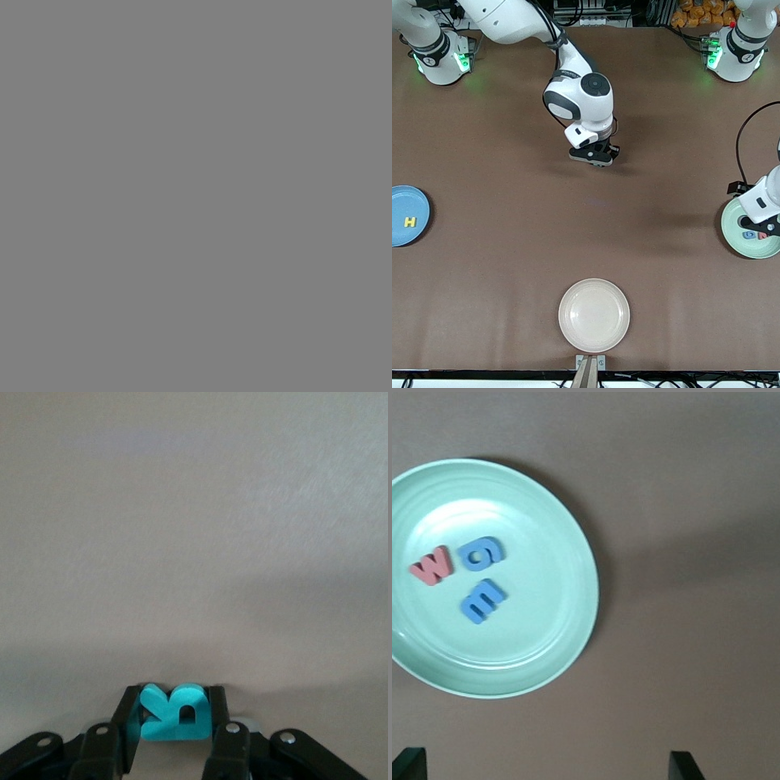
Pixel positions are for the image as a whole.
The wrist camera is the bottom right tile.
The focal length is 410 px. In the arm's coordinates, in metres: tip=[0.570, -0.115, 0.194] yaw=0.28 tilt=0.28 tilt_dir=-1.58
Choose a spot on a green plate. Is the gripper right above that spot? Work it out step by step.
Green plate: at (576, 585)
Where the gripper would land: (579, 613)
Gap right in the picture ≈ -0.002 m
Gap up in the picture ≈ 0.023 m
Picture right, in the arm's axes = (cos(yaw), sin(yaw)) = (cos(0.28), sin(0.28)) = (0.961, 0.276)
Picture up, in the arm's axes = (-sin(yaw), cos(yaw)) = (-0.276, 0.961)
Move = gap right × picture right + gap up × picture up = -0.002 × (0.961, 0.276) + 0.023 × (-0.276, 0.961) = (-0.008, 0.022) m
Goal = tip + move = (0.570, -0.115) + (-0.008, 0.022) = (0.562, -0.093) m
Distance to move = √((-0.008)² + 0.022²) = 0.023 m
Lined up (within 0.02 m)? 0.023 ≥ 0.02, so no
